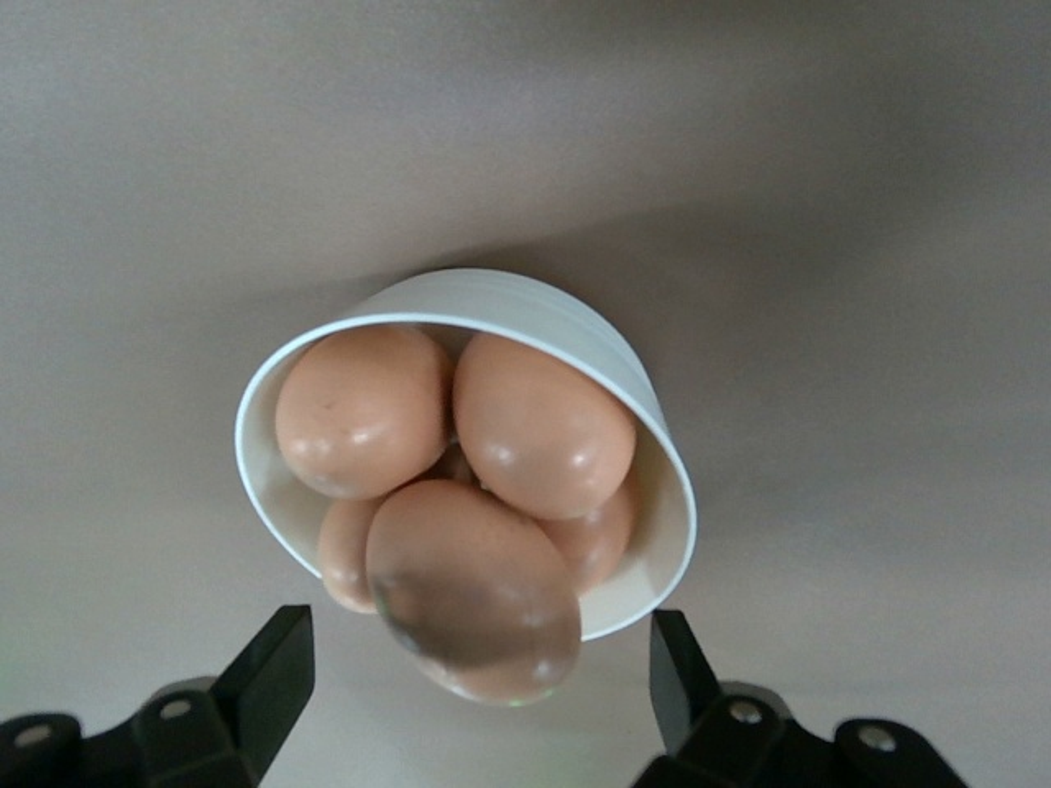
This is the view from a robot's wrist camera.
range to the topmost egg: 147 mm
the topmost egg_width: 61 mm
